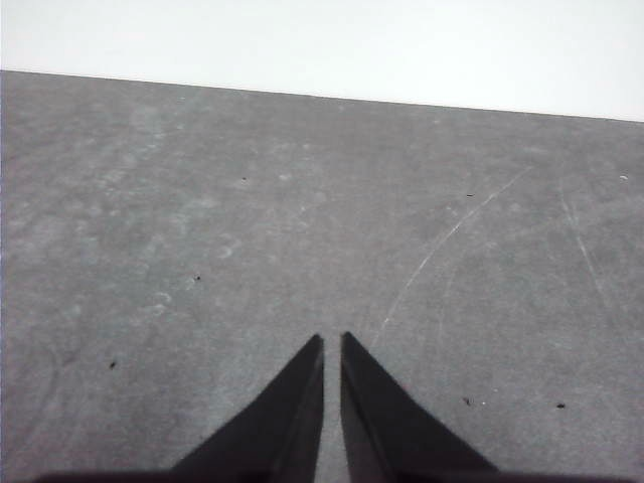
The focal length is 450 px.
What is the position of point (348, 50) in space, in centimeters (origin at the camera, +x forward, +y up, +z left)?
(63.6, 26.5, -2.6)

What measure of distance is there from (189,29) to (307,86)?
17.7cm

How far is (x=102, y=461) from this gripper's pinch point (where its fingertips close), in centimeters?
15.3

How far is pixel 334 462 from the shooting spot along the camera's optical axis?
21.6 centimetres

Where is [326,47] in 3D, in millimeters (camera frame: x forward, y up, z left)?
(636, 269, 5)

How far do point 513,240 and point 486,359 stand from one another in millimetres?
148

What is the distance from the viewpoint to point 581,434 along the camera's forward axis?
0.782 feet

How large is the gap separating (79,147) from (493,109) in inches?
21.70

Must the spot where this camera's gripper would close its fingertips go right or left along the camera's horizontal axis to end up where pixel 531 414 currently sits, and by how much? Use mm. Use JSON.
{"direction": "right", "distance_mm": 108}

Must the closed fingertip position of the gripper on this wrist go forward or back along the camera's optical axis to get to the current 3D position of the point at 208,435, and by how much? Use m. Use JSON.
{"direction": "forward", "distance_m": 0.100}

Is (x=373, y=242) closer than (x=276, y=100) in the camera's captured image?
Yes

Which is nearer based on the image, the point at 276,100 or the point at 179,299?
the point at 179,299

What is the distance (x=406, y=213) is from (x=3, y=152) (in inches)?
15.86

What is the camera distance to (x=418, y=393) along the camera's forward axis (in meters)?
0.252

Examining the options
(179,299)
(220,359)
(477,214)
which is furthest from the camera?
(477,214)

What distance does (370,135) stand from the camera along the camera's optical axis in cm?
56.7

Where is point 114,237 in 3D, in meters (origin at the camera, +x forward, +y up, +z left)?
(0.350, 0.002, 0.166)

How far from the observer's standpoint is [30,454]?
0.207m

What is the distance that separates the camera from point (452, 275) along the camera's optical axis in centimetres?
34.3

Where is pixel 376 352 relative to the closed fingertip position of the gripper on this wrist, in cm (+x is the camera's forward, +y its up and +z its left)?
(15.1, -3.8, -2.7)

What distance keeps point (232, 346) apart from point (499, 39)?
22.27 inches

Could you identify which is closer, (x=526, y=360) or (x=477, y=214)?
(x=526, y=360)

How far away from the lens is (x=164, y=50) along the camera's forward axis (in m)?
0.647

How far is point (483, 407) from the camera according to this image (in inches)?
9.75

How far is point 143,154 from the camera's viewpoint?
474 millimetres

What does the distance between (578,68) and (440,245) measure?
1.449ft

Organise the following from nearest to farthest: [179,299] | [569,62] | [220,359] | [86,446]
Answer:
[86,446], [220,359], [179,299], [569,62]
